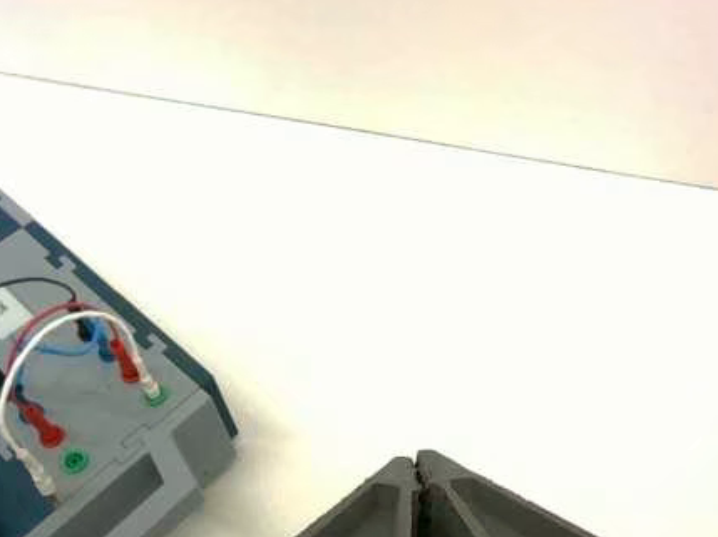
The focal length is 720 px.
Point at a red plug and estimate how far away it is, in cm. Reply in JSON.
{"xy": [51, 434], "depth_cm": 40.2}
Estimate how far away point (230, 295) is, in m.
0.568
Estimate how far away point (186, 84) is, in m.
0.683
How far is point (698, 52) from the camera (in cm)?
51.2
